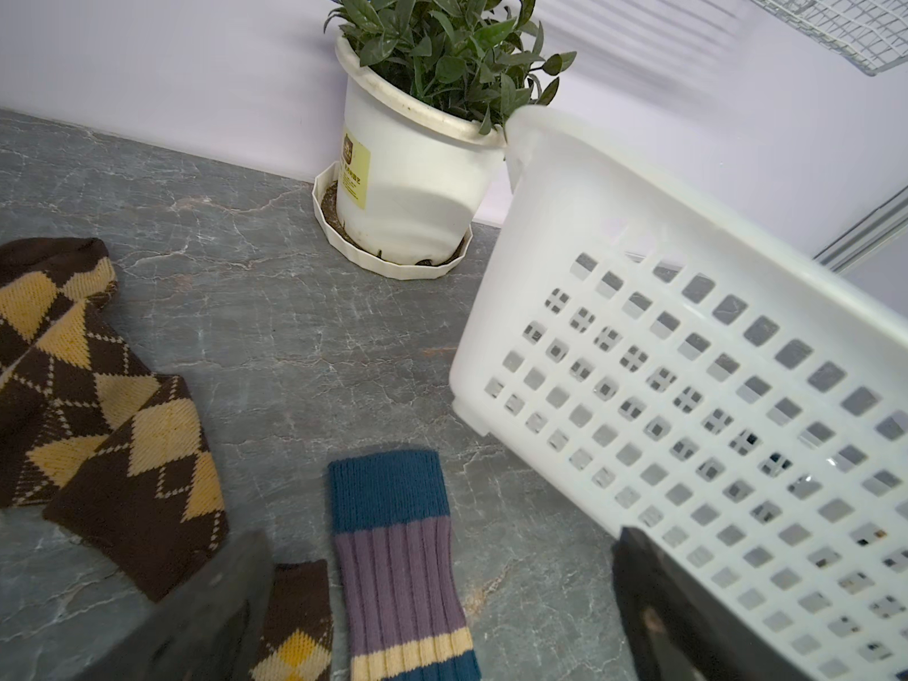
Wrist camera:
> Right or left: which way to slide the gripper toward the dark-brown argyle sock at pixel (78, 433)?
Left
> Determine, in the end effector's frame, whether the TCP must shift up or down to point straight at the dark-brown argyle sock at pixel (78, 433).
Down
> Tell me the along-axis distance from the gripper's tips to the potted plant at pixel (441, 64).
221mm
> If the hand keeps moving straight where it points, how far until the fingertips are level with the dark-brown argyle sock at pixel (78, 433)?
92mm
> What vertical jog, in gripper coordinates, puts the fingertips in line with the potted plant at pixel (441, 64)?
Up: 121mm
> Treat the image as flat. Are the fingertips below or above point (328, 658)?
Above
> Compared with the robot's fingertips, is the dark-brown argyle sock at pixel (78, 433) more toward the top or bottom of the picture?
Top
